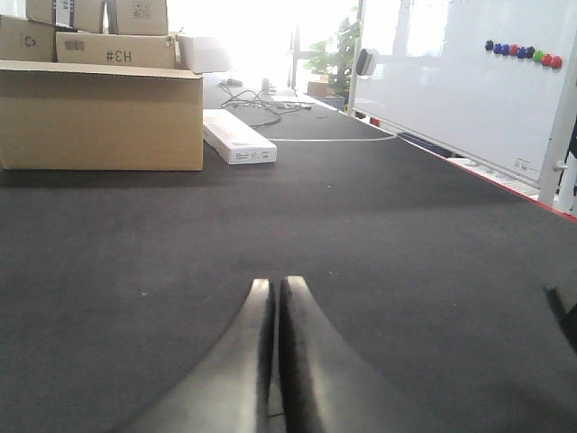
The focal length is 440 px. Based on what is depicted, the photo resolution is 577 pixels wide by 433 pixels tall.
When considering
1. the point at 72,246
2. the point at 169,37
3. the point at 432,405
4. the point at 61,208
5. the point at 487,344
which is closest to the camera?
the point at 432,405

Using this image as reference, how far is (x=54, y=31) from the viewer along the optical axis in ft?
3.433

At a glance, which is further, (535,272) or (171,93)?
(171,93)

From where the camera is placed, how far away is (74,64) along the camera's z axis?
972mm

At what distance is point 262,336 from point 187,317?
509 mm

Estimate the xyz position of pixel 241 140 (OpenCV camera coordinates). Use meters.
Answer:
(-0.112, -0.161, 1.272)

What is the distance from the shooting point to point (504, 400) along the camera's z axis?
47.1 cm

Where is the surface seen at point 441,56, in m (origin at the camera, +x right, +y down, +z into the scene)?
(0.532, -0.464, 1.487)

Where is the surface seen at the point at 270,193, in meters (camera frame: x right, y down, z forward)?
(-0.023, -0.007, 1.011)

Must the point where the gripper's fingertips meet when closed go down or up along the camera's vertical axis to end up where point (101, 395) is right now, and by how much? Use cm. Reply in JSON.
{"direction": "down", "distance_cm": 16.7}

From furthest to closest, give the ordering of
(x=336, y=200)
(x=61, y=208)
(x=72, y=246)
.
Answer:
(x=336, y=200) → (x=61, y=208) → (x=72, y=246)

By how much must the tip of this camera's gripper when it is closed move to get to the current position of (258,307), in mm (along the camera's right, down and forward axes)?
(-5, -5, -19)

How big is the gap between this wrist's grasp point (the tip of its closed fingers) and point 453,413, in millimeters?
417

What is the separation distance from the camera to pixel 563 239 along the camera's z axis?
87.3cm

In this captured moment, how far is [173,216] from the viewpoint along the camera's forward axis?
85.5 cm

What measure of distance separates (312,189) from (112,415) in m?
0.714

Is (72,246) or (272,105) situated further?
(272,105)

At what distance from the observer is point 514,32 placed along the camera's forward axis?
46.87 inches

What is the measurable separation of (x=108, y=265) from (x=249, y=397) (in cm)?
66.1

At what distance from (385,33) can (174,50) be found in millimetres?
1039

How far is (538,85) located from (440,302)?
76.0 cm

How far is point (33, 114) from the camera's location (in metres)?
0.995

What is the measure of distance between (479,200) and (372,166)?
12.53 inches

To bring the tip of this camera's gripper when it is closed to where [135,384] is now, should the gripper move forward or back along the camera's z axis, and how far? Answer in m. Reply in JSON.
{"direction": "forward", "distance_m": 0.338}

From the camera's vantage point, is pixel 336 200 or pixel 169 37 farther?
pixel 169 37

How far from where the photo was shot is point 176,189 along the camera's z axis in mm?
996

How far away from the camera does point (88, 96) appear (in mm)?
1003
